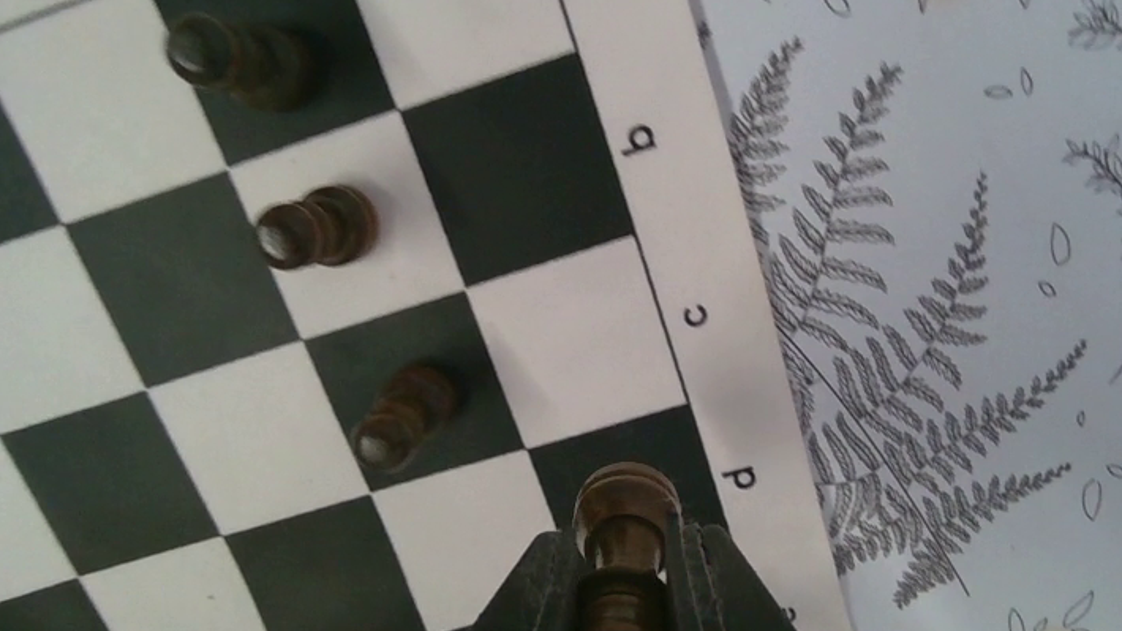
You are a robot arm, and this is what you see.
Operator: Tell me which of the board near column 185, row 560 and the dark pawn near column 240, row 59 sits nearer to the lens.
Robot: the dark pawn
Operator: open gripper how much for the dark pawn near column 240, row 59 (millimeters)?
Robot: 13 mm
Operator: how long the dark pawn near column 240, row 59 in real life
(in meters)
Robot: 0.026 m
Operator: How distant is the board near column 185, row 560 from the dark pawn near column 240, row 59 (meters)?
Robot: 0.114 m
